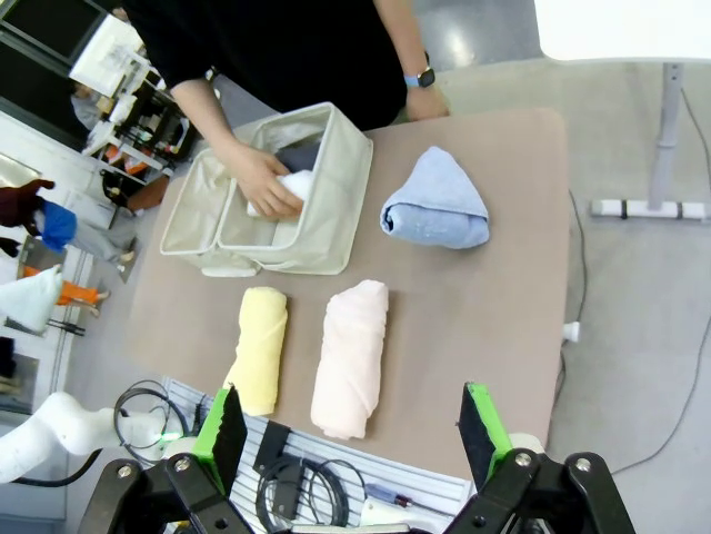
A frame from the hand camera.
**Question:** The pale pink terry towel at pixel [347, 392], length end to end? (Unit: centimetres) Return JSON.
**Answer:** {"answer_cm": 23.4}

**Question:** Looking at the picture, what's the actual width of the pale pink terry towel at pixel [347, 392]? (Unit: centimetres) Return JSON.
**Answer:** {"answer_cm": 8.8}

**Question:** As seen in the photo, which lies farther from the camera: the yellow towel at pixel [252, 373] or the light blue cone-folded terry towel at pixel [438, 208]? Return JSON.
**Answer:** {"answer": "yellow towel"}

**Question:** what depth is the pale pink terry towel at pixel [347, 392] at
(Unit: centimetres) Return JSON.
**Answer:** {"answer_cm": 56.8}

